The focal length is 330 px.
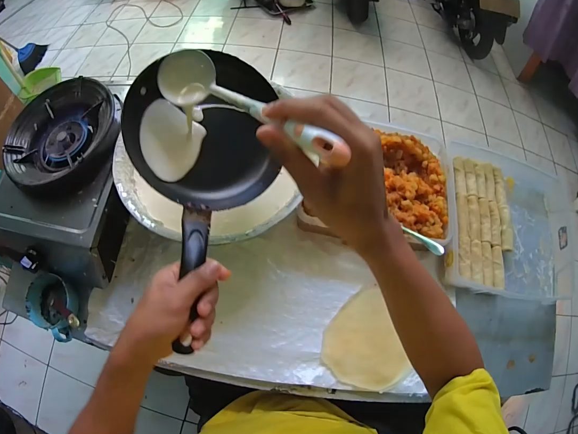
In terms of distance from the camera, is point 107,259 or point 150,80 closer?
point 150,80

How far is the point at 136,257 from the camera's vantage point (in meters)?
0.517

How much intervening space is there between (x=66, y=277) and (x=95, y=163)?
0.200m

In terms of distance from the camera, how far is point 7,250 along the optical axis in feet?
1.448

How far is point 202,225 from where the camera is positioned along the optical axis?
0.359 m

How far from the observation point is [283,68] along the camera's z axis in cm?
163.0

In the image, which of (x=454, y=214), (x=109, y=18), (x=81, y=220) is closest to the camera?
(x=81, y=220)

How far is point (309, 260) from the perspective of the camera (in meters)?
0.538

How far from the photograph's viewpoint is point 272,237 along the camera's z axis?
0.545m

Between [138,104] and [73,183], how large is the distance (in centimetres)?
20.0

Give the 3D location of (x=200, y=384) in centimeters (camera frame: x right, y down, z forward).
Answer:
(-15.3, 31.6, 54.0)

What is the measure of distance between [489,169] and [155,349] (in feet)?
2.272

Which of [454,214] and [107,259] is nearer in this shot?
[107,259]

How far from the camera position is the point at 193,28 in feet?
12.706

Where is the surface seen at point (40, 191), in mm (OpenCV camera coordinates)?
(-406, -44, 427)

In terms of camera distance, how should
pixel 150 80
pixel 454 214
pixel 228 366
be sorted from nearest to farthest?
1. pixel 150 80
2. pixel 228 366
3. pixel 454 214

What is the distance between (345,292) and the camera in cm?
52.0

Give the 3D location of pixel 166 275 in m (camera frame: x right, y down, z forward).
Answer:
(-0.123, 0.061, 0.314)

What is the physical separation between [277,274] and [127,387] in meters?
0.296

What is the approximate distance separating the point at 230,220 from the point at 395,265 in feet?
0.883

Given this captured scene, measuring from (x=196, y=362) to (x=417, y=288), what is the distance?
353 mm

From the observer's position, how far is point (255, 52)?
167.2 cm
